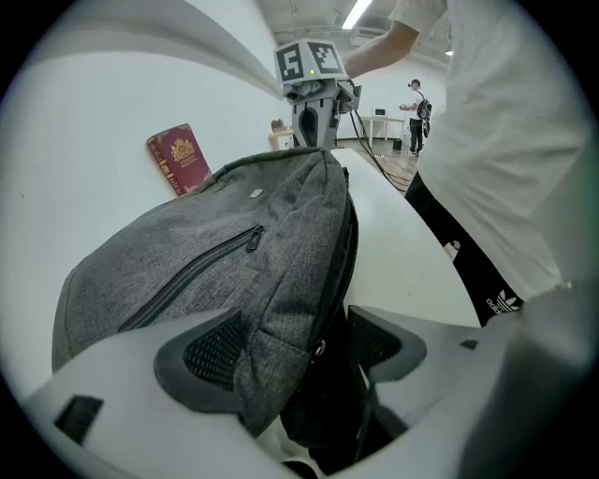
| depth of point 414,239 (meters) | 0.154 |
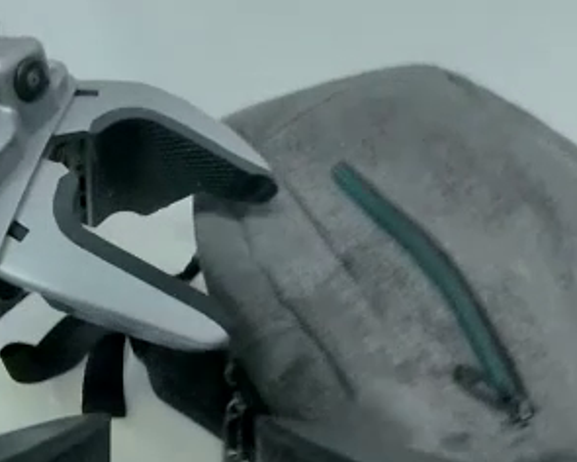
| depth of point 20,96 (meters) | 0.087 |
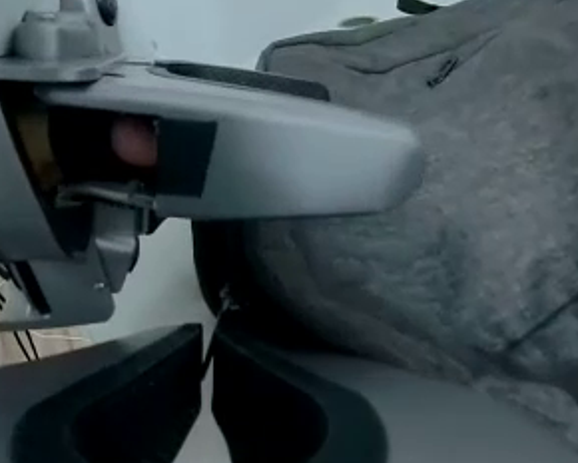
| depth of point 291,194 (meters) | 0.093 |
